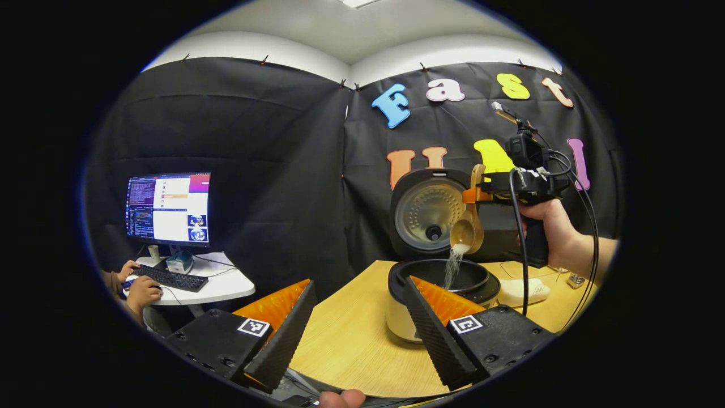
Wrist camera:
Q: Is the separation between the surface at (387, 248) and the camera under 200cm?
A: Yep
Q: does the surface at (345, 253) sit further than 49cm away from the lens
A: Yep
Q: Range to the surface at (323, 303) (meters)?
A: Roughly 0.432m
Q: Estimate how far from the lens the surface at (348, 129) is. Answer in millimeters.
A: Roughly 1058mm
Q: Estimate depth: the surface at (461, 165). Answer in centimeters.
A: Roughly 71.4cm
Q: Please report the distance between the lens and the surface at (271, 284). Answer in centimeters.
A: Roughly 77.0cm
